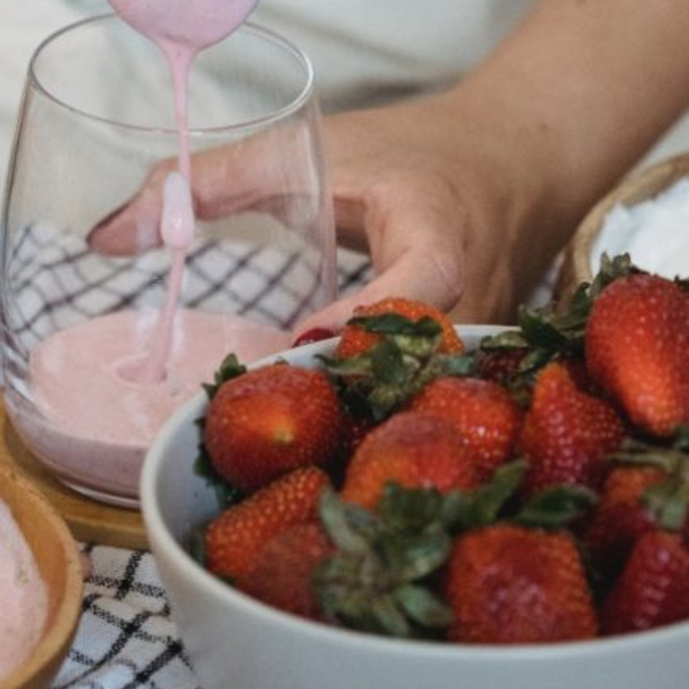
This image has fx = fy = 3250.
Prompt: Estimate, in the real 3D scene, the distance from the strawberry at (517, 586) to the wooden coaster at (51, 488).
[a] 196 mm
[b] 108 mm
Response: [a] 196 mm

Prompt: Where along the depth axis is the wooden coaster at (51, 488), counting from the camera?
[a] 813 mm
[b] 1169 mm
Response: [a] 813 mm

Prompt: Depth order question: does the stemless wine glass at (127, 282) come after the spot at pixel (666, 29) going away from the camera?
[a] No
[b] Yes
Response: [a] No

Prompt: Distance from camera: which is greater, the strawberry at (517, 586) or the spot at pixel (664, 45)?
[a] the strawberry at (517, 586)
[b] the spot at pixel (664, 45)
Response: [b] the spot at pixel (664, 45)

